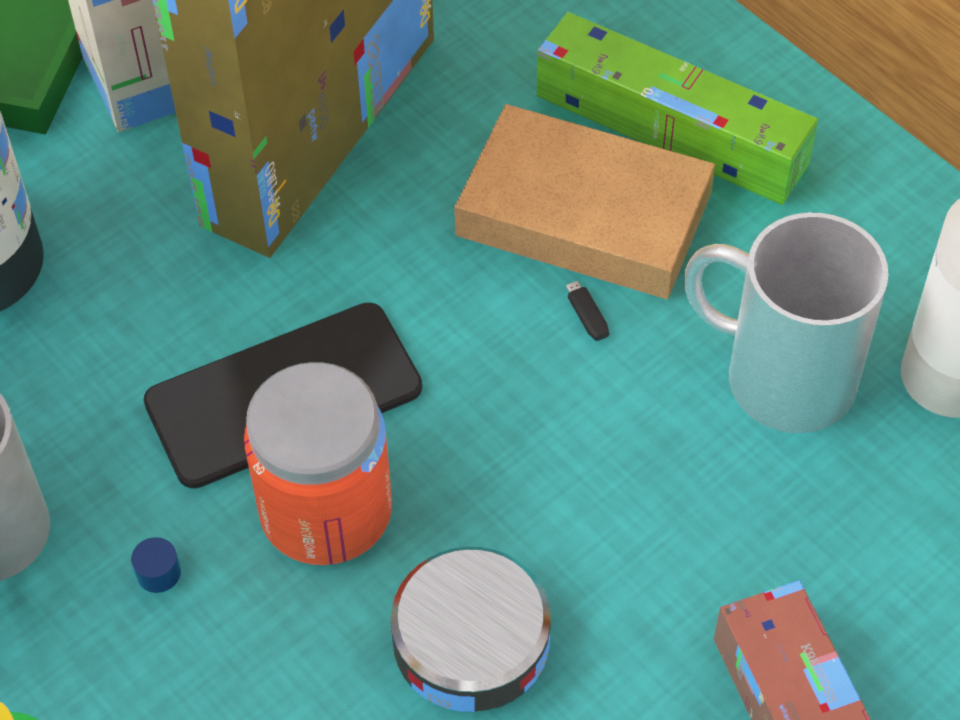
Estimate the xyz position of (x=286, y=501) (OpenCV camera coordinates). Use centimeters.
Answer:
(-10.2, 7.5, 104.7)

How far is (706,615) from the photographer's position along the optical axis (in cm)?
108.8

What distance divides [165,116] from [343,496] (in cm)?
36.2

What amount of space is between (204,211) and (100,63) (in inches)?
4.49

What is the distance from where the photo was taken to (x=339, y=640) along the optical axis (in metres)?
1.081

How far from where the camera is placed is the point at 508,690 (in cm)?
104.1

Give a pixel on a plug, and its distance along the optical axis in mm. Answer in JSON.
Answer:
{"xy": [587, 311], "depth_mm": 1192}

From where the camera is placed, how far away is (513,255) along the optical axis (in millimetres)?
1225

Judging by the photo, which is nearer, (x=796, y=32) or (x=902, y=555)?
(x=902, y=555)

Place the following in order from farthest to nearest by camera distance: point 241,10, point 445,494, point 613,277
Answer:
point 613,277 > point 445,494 > point 241,10

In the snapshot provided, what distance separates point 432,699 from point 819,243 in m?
0.334

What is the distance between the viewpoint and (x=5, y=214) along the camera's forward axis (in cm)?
115.2

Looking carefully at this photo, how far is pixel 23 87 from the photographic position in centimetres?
130.0

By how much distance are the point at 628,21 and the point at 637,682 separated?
1.579ft

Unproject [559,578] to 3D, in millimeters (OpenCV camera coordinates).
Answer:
(44, 121, 1101)

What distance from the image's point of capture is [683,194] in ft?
3.976

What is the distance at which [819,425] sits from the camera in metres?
1.148

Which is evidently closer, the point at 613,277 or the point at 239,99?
the point at 239,99
